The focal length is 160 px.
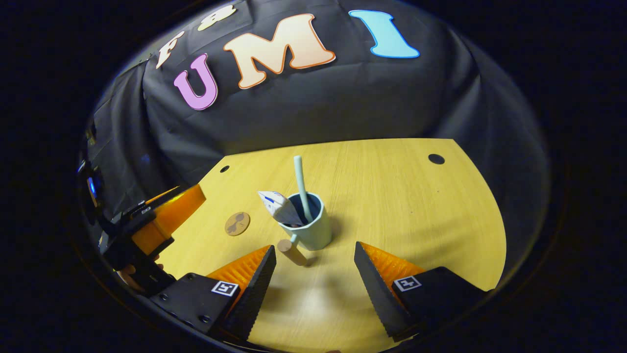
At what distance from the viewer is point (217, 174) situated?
2.131ft

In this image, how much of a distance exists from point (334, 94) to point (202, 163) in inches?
29.50

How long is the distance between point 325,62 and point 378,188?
0.455 metres

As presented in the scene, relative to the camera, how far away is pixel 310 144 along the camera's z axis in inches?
24.04

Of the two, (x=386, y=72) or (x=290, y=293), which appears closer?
(x=290, y=293)

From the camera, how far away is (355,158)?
0.459 meters

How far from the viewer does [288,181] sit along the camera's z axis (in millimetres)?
456

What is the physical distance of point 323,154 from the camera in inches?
20.74

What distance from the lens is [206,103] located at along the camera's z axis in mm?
490

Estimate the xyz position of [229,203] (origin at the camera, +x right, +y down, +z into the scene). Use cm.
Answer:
(-27.1, 8.4, 44.4)

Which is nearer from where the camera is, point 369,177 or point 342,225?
point 342,225

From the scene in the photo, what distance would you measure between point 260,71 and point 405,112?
53.2 cm

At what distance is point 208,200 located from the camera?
48.9 cm

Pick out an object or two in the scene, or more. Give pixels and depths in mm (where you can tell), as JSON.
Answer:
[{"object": "white toothpaste tube", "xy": [278, 206], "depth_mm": 179}, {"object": "wooden table", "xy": [401, 196], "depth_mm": 302}, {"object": "pale teal cup", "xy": [313, 228], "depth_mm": 209}, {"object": "round brown coaster", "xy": [237, 223], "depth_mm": 361}, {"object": "pale toothbrush", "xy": [299, 184]}]

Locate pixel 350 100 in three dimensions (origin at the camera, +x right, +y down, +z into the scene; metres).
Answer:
(0.120, -0.298, 0.443)

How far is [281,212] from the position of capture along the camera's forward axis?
190 millimetres

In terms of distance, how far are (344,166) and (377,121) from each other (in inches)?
9.05

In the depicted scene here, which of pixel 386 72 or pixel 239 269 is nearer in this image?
pixel 239 269
